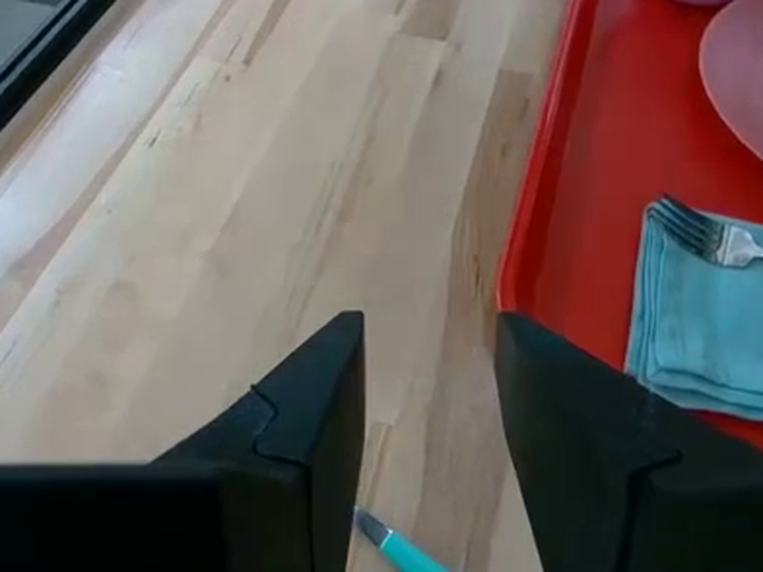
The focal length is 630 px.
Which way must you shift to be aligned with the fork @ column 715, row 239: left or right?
Right
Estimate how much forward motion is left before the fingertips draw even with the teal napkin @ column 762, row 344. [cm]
19.0 centimeters
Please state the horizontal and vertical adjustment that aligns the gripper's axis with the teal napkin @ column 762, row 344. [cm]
18.8 centimeters to the right, then 10.9 centimeters down
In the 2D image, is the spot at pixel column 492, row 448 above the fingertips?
No
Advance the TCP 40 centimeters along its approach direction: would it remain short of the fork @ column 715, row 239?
No
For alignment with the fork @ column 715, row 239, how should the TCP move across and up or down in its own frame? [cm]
18.3 centimeters to the right, then 7.0 centimeters down
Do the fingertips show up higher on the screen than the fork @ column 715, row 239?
No
